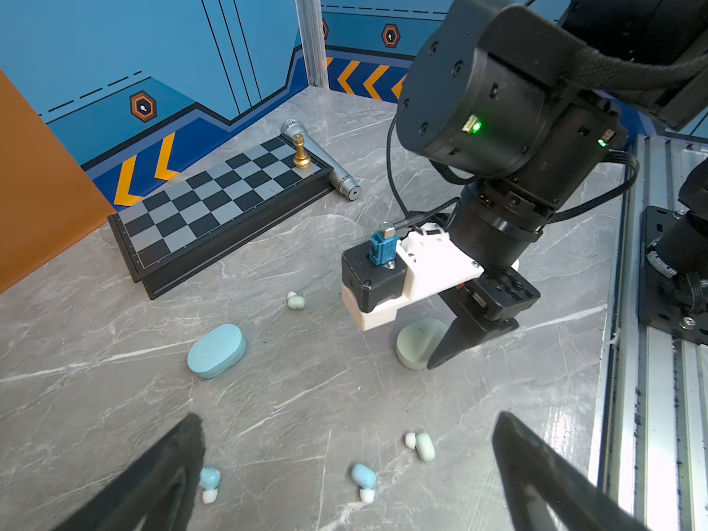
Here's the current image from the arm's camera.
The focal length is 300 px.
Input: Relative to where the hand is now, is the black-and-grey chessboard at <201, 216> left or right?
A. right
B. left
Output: B
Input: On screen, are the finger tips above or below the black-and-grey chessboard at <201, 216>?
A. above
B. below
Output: B
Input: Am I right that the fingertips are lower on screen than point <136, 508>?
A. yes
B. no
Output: B
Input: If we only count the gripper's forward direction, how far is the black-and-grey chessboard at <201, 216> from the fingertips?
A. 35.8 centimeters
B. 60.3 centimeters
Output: A
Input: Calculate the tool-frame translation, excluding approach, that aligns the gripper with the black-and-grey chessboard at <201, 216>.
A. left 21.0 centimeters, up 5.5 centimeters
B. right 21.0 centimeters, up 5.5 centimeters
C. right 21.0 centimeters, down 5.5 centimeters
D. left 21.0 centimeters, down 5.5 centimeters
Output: D
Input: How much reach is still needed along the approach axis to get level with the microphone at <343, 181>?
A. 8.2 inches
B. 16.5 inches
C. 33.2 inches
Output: B
